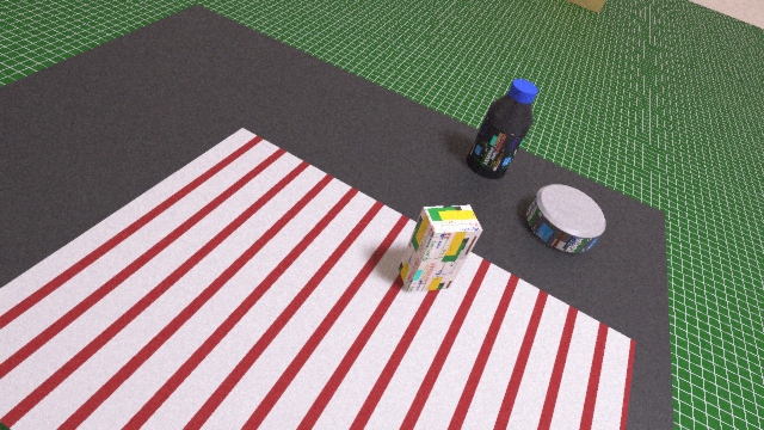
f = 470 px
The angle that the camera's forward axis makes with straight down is 46 deg.
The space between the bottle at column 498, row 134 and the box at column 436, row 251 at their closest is 6.7 inches.
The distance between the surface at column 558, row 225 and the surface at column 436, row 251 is 7.3 inches.
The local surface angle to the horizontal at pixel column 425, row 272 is 90 deg.
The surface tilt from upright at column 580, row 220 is 90 deg.
